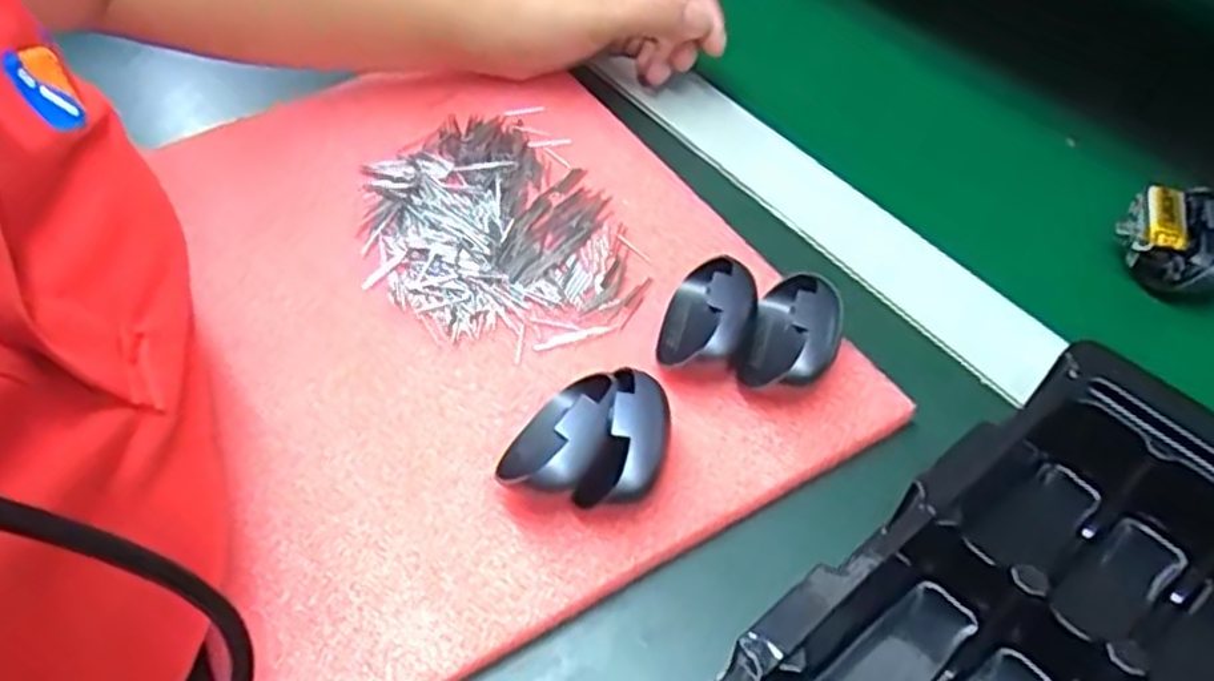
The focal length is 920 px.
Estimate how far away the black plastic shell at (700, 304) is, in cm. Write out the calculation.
Opposite edges: (718, 256), (718, 361)
Physical size: about 4.3 cm
Size in pixels = 361 - 256 = 105 px
Depth = focal length * physical size / size in pixels = 920 * 4.3 / 105 = 37.7 cm
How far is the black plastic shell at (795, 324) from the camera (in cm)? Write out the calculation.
Opposite edges: (794, 273), (793, 386)
Physical size: about 4.4 cm
Size in pixels = sqrt((794 - 793)^2 + (386 - 273)^2) = 113 px
Depth = focal length * physical size / size in pixels = 920 * 4.4 / 113 = 35.8 cm
